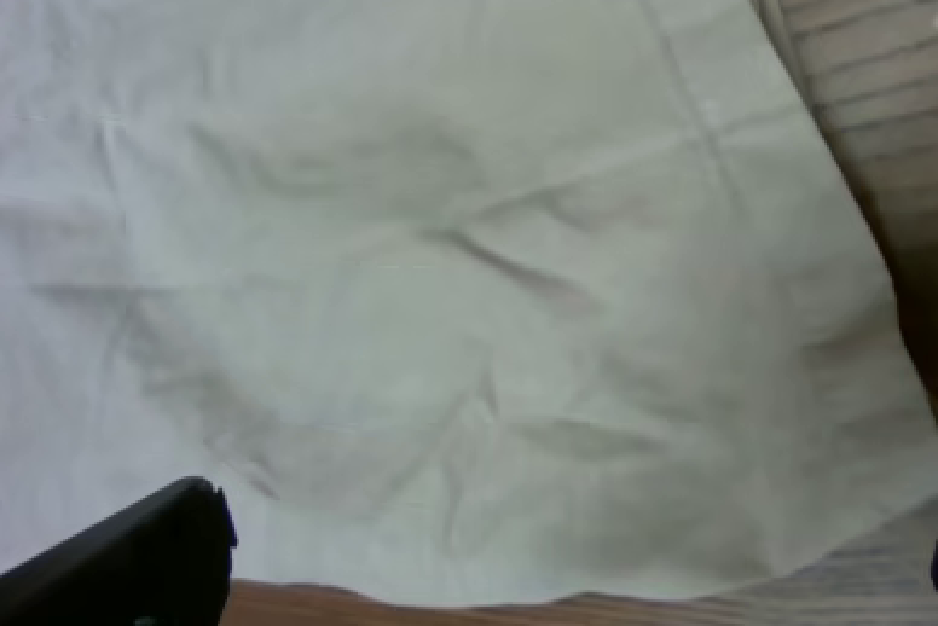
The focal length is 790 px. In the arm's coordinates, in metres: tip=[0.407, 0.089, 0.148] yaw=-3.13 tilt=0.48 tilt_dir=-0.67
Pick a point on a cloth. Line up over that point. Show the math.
Cloth: at (339, 213)
Where the gripper would land: (780, 291)
Offset right in the picture ≈ -0.166 m
Offset up in the picture ≈ 0.016 m
Picture right, in the arm's axes = (cos(yaw), sin(yaw)) = (cos(-3.13), sin(-3.13)) = (-1.000, -0.012)
Picture up, in the arm's axes = (-sin(yaw), cos(yaw)) = (0.012, -1.000)
Move = offset right * picture right + offset up * picture up = -0.166 * (-1.000, -0.012) + 0.016 * (0.012, -1.000) = (0.166, -0.014) m
Target = tip + move = (0.407, 0.089) + (0.166, -0.014) = (0.573, 0.075) m
Distance to move = sqrt(0.166^2 + (-0.014)^2) = 0.167 m
Already lined up (within 0.02 m)? 0.167 >= 0.02, so no
